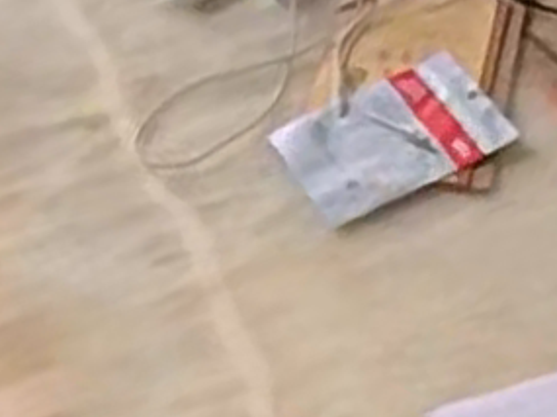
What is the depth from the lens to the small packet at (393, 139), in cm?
101.5
